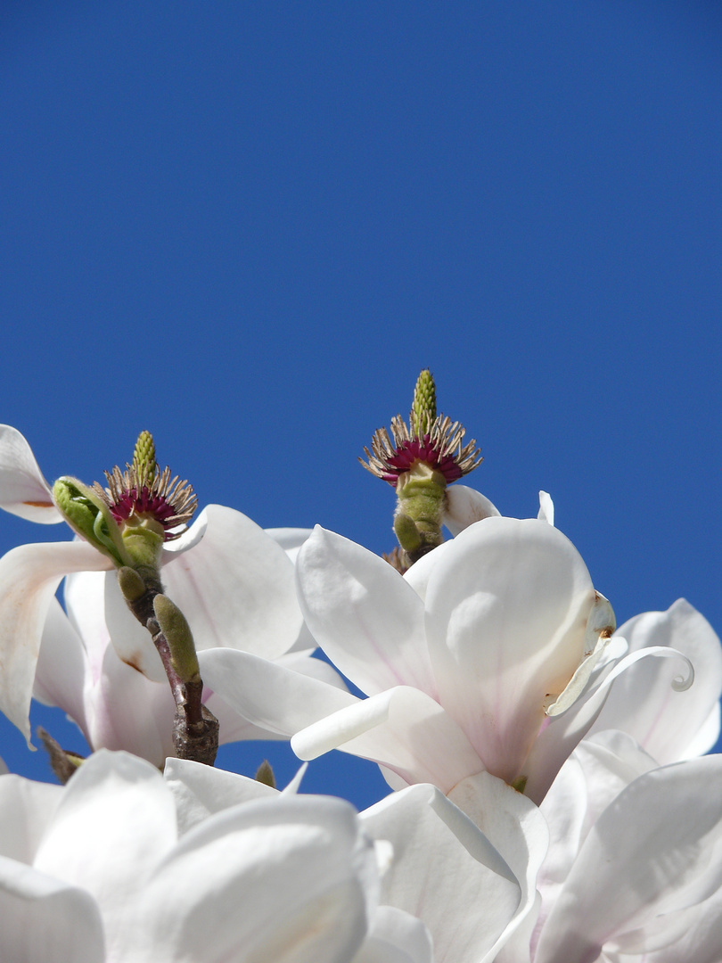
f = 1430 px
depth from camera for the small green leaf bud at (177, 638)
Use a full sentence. From the lens, the small green leaf bud at (177, 638) is about 309 millimetres away.
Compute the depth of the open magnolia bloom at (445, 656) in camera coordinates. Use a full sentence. The estimated depth of the open magnolia bloom at (445, 656) from the camera is 311 millimetres.
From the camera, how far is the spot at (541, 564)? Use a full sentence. The estimated depth of the spot at (541, 564) from the camera is 301 millimetres.
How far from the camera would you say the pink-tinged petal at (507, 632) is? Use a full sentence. The pink-tinged petal at (507, 632) sits 306 millimetres from the camera.
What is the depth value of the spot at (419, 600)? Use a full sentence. From the lens, the spot at (419, 600) is about 315 millimetres away.
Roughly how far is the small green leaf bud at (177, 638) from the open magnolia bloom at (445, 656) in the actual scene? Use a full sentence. The vector from the small green leaf bud at (177, 638) to the open magnolia bloom at (445, 656) has a length of 58 millimetres.
